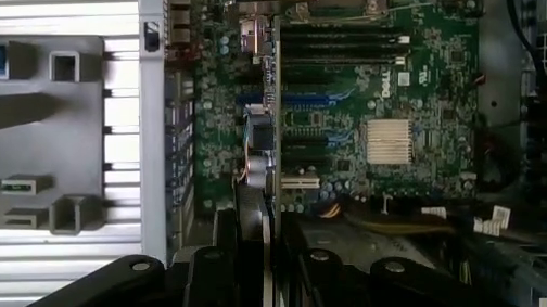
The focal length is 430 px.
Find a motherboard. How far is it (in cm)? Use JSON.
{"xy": [380, 84], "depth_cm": 42.6}
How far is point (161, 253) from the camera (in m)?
0.283
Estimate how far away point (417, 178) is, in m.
0.428
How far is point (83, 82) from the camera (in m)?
0.451
